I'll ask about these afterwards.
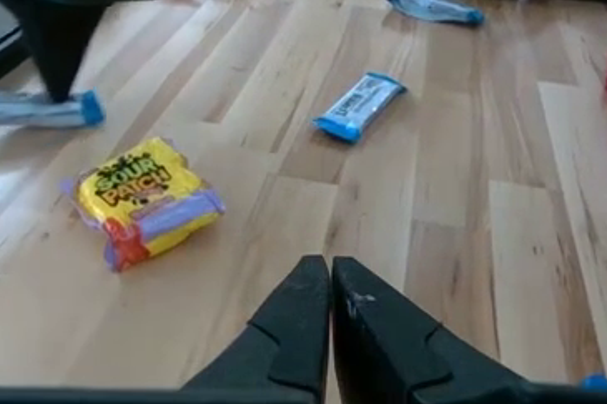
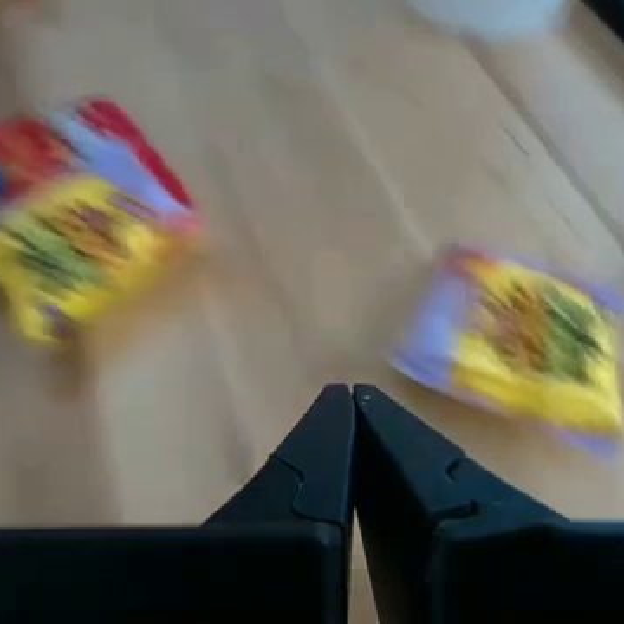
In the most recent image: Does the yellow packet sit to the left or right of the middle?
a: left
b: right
b
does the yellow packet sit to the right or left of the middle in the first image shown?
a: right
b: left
b
